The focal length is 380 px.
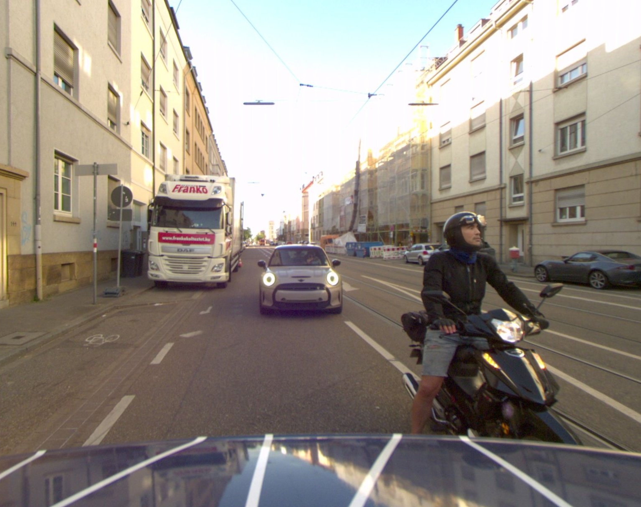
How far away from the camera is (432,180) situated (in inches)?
1278

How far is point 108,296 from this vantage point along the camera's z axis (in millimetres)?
9073

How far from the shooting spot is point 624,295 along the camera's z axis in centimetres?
1302

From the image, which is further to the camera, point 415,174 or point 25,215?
point 415,174

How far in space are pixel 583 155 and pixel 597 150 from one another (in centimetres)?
68

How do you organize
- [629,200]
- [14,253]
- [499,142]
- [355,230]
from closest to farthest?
[14,253]
[629,200]
[499,142]
[355,230]

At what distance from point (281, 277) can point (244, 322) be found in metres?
1.27

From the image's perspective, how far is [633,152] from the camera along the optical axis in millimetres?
16438

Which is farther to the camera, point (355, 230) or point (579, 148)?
point (355, 230)

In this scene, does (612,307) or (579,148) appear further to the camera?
(579,148)

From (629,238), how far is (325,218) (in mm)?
52583

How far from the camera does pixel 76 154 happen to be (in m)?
10.3

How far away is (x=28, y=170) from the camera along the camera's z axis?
26.2 ft

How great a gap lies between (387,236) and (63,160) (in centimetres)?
3598

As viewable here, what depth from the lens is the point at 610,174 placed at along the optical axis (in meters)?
17.4

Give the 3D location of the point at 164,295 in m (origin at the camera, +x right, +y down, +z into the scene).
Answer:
(-4.87, 1.29, 11.16)

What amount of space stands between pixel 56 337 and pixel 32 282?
3.44 metres

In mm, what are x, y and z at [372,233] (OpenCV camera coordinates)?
(5199, -2237, 42139)

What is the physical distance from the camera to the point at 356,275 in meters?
18.1

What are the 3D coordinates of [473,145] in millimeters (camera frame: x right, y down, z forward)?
(9897, -7201, 26848)

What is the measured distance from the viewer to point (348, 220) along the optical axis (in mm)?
51928

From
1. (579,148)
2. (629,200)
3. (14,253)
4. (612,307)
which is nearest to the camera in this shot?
(14,253)

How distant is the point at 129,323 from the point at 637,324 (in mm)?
9947
